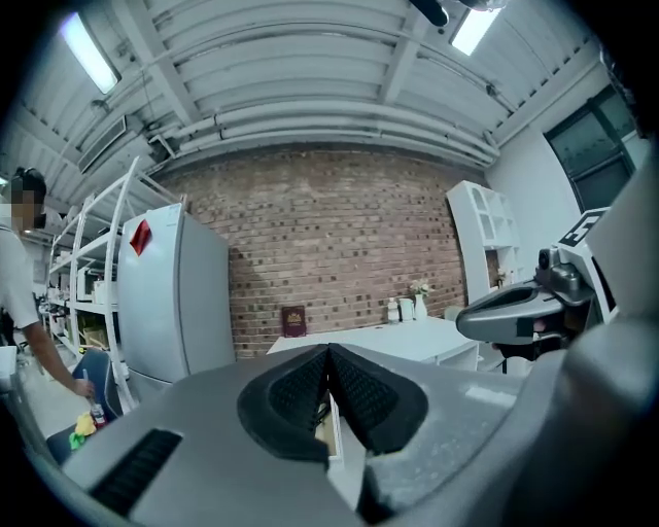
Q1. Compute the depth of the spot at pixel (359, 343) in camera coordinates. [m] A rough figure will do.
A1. 0.84 m

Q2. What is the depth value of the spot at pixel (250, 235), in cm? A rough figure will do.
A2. 119 cm

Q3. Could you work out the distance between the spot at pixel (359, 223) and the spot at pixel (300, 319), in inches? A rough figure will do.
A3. 36 in

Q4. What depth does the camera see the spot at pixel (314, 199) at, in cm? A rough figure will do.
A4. 128 cm

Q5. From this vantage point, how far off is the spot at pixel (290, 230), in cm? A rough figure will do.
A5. 122 cm

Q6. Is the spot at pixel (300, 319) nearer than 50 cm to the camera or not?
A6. no

